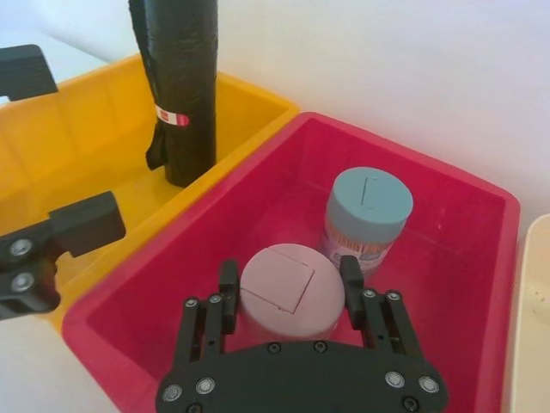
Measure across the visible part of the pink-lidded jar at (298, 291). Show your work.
Real size ≈ 4.8 cm
Edge pixels: (241, 295), (343, 288)
Apparent size = √((343 − 241)² + (295 − 288)²) = 102 px
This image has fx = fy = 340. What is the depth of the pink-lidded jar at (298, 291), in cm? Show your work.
Depth = focal length × real size / apparent size = 340 × 4.8 / 102 = 16.0 cm
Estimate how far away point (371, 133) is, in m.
0.273
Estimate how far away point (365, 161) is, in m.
0.274
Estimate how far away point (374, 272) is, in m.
0.233
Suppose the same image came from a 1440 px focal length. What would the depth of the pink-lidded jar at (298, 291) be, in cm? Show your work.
Depth = focal length × real size / apparent size = 1440 × 4.8 / 102 = 67.8 cm
